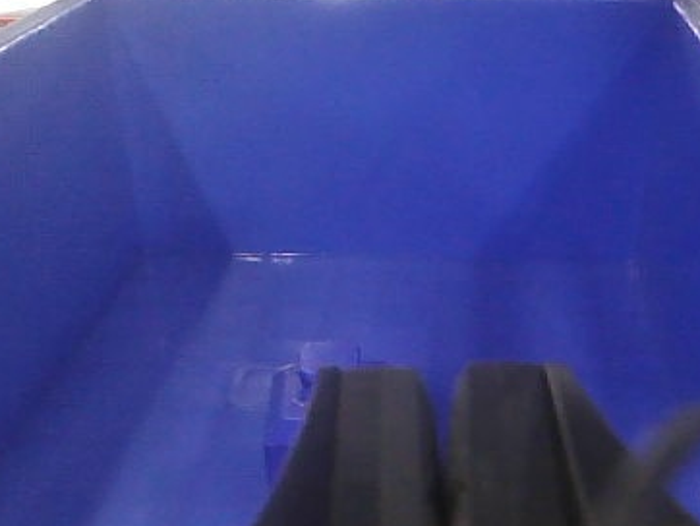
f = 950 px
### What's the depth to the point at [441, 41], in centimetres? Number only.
53.0

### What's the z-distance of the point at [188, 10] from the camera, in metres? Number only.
0.542

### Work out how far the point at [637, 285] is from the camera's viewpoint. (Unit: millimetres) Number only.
543

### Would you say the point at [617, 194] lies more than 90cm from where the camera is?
no

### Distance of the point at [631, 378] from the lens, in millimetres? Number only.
471

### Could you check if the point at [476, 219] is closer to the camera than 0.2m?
no

